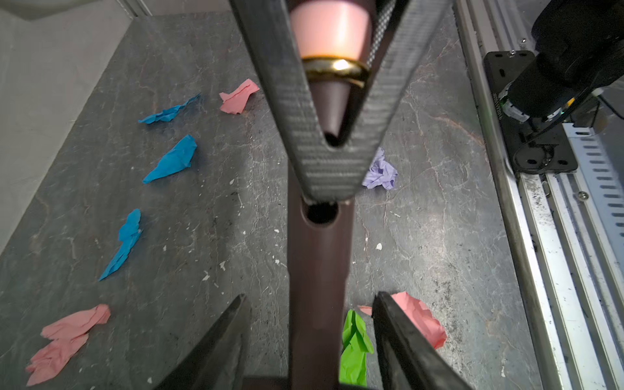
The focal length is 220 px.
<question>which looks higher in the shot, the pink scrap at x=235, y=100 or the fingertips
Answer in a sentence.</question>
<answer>In the shot, the pink scrap at x=235, y=100 appears higher than the fingertips.</answer>
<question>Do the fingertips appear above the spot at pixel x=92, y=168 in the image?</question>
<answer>No.</answer>
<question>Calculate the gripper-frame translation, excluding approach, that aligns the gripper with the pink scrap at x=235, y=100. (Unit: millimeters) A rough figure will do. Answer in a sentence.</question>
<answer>The lateral and vertical move bringing the gripper in line with the pink scrap at x=235, y=100 is 123 mm to the left and 42 mm up.</answer>
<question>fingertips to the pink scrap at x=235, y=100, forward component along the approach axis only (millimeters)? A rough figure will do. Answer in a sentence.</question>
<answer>For the fingertips to be even with the pink scrap at x=235, y=100, the arm must advance 326 mm.</answer>
